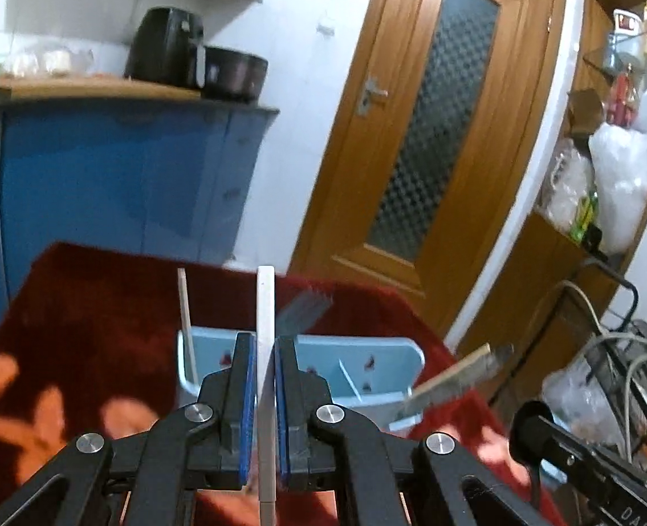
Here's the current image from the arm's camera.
Q1. Ranking the surface at (541,156) and the light blue utensil holder at pixel (356,364) by distance from the camera, which comes out farther?
A1. The surface at (541,156).

Q2. The white utensil handle at pixel (266,319) is how far from the camera (inches)? Say it as you would aloud.
A2. Five inches.

Q3. What is the Euclidean distance between the light blue utensil holder at pixel (356,364) and the surface at (261,103) (inches)? Say it as you would aloud.
A3. Fifty-seven inches.

Q4. Distance from camera: which is greater, the wooden door at pixel (436,119) or the surface at (453,278)?
A4. The surface at (453,278).

Q5. Which object, the surface at (145,173) or the surface at (1,222), has more distance to the camera?
A5. The surface at (145,173).

Q6. Distance of the surface at (41,308) from the lens (inches)? Say it as you would aloud.
A6. Eleven inches.

Q7. please estimate depth for the surface at (382,187)
Answer in inches. Say it as you would aloud.
A7. Fifty-nine inches.

Q8. What distance is the surface at (261,103) from the camera at (inches)? Say it as you would aloud.
A8. Fifty-eight inches.

